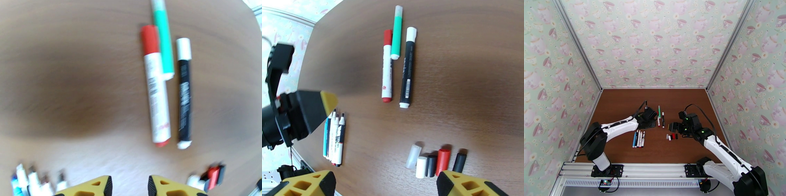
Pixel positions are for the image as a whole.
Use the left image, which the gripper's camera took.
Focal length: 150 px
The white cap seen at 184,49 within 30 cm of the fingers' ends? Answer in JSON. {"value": true}
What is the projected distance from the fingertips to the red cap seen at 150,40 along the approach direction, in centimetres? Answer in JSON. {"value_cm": 11.6}
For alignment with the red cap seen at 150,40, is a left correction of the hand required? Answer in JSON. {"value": false}
